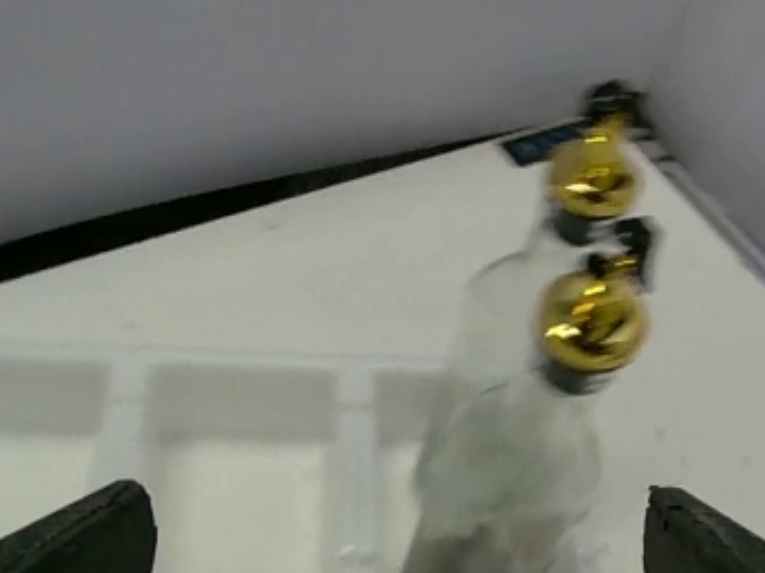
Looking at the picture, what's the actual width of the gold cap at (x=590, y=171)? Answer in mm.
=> ~29mm
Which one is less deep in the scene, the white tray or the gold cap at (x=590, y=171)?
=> the gold cap
